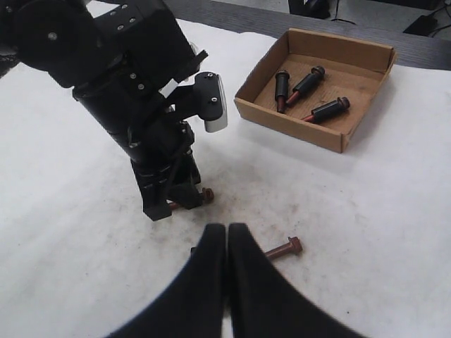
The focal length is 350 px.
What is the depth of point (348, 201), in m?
0.388
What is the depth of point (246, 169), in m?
0.445
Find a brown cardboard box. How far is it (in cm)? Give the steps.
Location: (357, 65)
Edges: (259, 61), (370, 102)
Apparent span = √((370 - 259)² + (102 - 61)²) = 118 px
Real span ≈ 16.0 cm
Distance from the camera = focal length × real span / apparent span = 350 × 16.0 / 118 = 47.5 cm
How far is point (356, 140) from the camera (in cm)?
42.9
